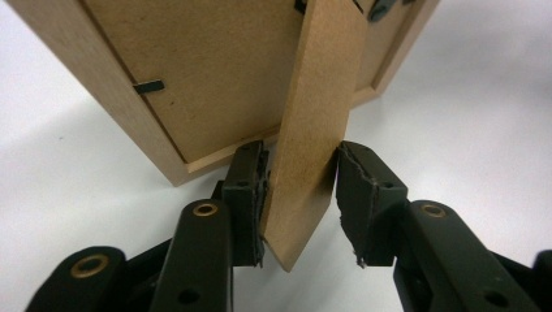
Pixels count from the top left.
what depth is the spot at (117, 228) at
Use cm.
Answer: 12 centimeters or so.
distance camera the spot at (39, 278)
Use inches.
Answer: Roughly 5 inches.
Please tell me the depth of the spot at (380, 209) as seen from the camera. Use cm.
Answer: The depth is 7 centimeters.
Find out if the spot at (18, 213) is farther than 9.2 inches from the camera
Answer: no
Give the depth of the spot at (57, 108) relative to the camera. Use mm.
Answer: Close to 147 millimeters.
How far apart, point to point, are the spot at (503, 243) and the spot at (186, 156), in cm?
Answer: roughly 14 centimeters
